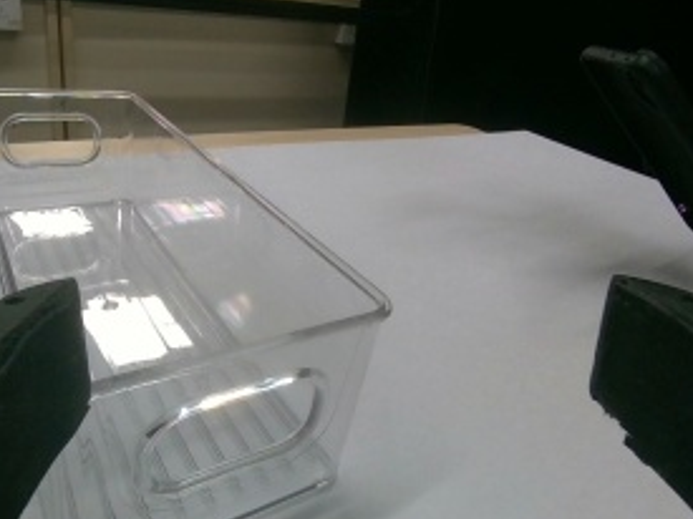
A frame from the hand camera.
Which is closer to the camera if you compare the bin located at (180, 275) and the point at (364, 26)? bin located at (180, 275)
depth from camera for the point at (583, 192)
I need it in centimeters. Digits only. 56.4
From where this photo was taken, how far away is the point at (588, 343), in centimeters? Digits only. 31.6
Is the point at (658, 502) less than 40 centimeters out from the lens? yes
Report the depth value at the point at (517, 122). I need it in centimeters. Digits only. 139.3
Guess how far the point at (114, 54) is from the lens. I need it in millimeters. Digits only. 1455
